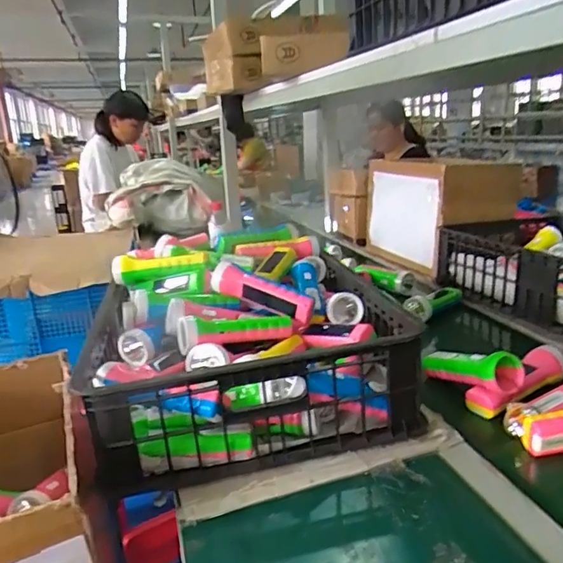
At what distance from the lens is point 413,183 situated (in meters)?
1.26

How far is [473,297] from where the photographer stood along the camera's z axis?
3.431 feet

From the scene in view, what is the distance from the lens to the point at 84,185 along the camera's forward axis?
2402 millimetres

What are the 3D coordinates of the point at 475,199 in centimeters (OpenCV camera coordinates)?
(43.6, -18.4, 114.7)

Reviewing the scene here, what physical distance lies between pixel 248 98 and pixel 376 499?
1.08 m

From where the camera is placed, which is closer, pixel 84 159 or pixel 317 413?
pixel 317 413

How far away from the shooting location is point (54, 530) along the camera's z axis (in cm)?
44.1

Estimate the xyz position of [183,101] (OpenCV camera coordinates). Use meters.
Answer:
(-0.496, -0.913, 2.595)

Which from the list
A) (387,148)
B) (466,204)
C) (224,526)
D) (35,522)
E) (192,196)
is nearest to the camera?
(35,522)

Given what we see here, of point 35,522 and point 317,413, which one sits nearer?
point 35,522

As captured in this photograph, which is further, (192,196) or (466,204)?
(192,196)

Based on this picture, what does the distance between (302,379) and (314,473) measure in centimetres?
10.6

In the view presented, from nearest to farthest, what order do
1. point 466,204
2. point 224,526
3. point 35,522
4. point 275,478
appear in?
point 35,522 → point 224,526 → point 275,478 → point 466,204

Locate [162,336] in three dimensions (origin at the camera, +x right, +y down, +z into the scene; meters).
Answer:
(-0.180, 0.083, 0.770)

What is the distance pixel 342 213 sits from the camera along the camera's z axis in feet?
5.41

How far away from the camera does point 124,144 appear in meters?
2.41

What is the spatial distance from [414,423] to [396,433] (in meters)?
0.03

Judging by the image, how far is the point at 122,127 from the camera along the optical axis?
7.305 feet

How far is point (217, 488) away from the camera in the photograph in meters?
0.56

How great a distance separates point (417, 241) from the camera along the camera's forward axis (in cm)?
136.4

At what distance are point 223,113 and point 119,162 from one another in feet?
3.30

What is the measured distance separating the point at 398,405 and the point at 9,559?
1.366 feet

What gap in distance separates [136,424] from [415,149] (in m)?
1.91
